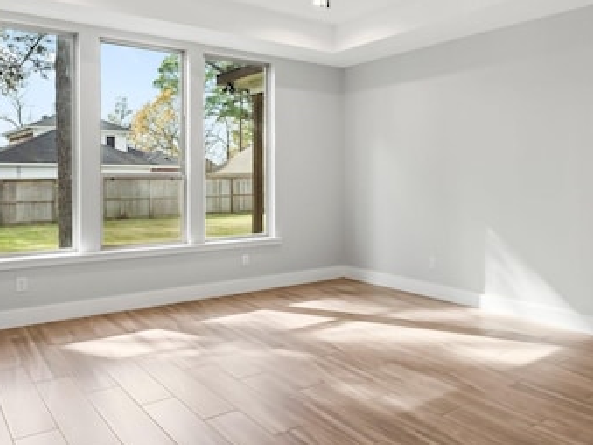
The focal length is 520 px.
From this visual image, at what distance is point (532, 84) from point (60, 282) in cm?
460

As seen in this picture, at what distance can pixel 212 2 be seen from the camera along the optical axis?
5.02 meters

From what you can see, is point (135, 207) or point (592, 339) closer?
point (592, 339)

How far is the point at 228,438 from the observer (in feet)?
9.03

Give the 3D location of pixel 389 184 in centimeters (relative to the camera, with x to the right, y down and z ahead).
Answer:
(110, -44, 599)

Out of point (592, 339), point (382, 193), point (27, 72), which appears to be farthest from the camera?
point (382, 193)

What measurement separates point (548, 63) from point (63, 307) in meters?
4.82

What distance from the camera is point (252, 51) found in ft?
19.2

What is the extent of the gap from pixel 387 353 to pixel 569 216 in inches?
76.0

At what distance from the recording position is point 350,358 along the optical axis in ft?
12.6

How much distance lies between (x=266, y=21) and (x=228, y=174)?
1.75 meters

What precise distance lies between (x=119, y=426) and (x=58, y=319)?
2447 mm

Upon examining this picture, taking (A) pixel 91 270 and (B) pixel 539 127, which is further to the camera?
(A) pixel 91 270

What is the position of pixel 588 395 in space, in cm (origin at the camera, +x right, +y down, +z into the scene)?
(174, 102, 297)

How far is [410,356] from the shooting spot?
3797 millimetres

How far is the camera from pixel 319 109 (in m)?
6.47

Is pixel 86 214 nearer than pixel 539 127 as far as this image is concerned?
No

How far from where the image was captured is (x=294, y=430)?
2801 mm

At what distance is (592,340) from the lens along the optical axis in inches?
154

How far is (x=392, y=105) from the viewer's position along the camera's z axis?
5859 mm

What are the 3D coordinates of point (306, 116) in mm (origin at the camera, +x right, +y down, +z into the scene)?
(152, -1306, 6388)

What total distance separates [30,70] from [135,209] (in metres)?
1.55

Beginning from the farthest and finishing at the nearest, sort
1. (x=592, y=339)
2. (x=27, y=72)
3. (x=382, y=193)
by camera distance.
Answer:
(x=382, y=193)
(x=27, y=72)
(x=592, y=339)
